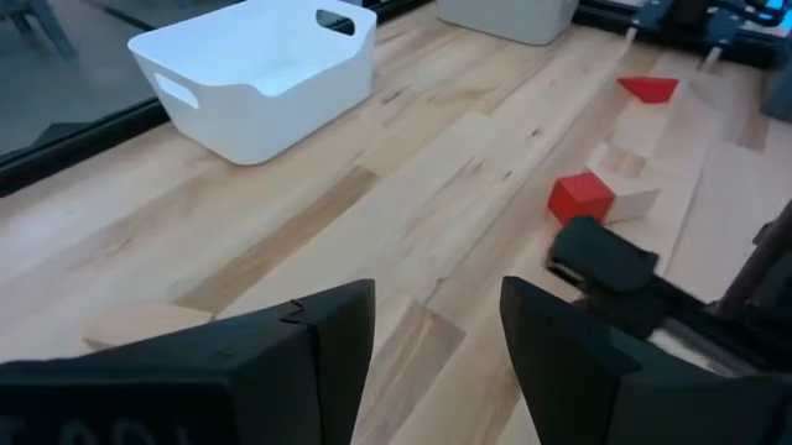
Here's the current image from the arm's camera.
If a robot sorting these two by position mixed up its rule and ordered them right-to-left instead of left-to-right, which comes first, the red cube located at column 582, row 197 or the pale wood block located at column 139, row 320?
=> the red cube
When the gripper slides sideways to push the red cube located at column 582, row 197, which side of the gripper leads, right or left, from the camera's view?
=> right
If the photo is rotated 90 degrees clockwise, which ends up farther right: the red cube located at column 582, row 197 or the pale wood block located at column 139, row 320?
=> the red cube
Suppose a sheet of paper hides the photo's right half. Would most of the pale wood block located at column 139, row 320 be hidden?
=> no
